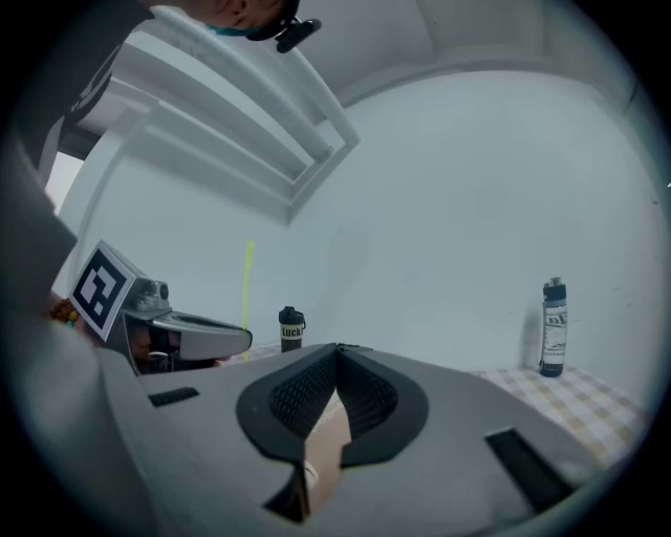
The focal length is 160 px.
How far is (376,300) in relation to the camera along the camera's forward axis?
0.581 metres

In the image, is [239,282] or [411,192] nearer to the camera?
[411,192]

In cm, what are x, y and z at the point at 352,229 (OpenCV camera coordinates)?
(7.6, -16.9, 69.8)

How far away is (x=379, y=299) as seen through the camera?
1.890 feet

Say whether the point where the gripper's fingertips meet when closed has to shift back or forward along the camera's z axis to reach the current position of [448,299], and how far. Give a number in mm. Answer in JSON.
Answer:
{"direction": "forward", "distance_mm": 340}

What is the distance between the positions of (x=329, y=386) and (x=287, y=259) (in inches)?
34.31

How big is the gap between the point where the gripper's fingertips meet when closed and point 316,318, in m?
0.647

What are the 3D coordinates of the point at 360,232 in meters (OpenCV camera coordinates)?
(0.105, -0.150, 0.675)

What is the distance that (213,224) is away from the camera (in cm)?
60.5

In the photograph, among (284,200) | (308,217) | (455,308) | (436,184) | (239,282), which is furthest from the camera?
(284,200)

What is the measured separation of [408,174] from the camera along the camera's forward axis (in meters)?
0.593

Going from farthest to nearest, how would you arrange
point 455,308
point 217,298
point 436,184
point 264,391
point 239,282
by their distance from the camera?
1. point 239,282
2. point 217,298
3. point 436,184
4. point 455,308
5. point 264,391

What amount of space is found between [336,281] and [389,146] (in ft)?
2.403

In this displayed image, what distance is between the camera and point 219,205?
63.2 cm

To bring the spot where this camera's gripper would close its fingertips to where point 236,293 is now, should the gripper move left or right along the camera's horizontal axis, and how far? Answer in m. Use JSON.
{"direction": "left", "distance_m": 0.460}

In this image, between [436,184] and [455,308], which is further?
[436,184]

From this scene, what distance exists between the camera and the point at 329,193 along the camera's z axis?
0.821 m

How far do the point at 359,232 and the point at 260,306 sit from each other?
612mm

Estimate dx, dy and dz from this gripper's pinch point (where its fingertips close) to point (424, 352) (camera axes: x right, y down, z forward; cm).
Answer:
(30.2, 23.6, 34.5)

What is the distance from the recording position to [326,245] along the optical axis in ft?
2.505

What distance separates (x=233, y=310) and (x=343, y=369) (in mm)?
740

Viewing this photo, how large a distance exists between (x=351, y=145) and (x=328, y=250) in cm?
65.8

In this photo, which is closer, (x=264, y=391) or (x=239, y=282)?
(x=264, y=391)

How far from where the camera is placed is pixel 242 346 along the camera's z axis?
0.148 metres

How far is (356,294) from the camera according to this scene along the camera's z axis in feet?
2.068

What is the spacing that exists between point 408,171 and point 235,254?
881 millimetres

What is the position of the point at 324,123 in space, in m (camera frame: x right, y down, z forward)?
(-0.093, -1.172, 1.027)
